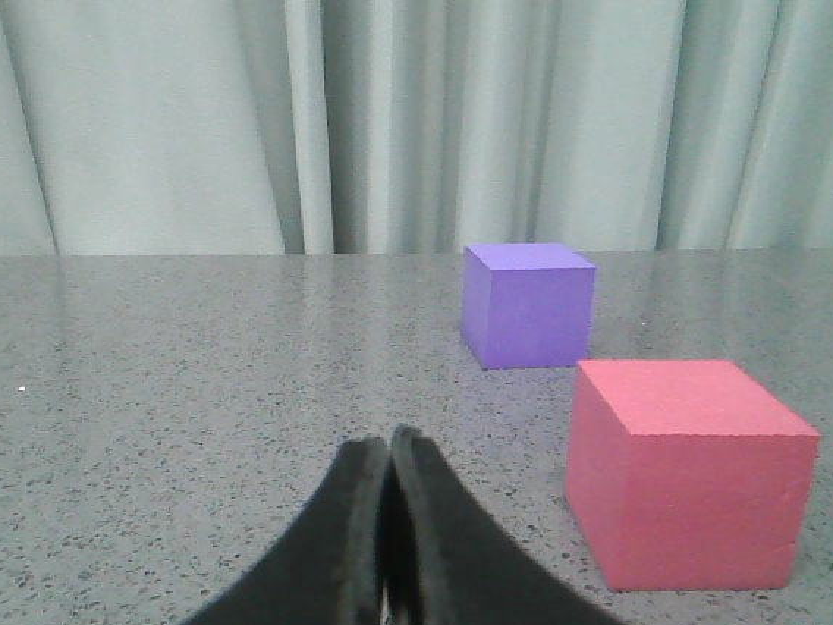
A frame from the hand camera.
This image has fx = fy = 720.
What's the dusty pink cube at 692,465's width?
Approximately 8.4 centimetres.

the depth at the dusty pink cube at 692,465?
Roughly 22.6 centimetres.

Hey, how wide's the purple cube at 525,292?
Somewhere near 8.1 centimetres.

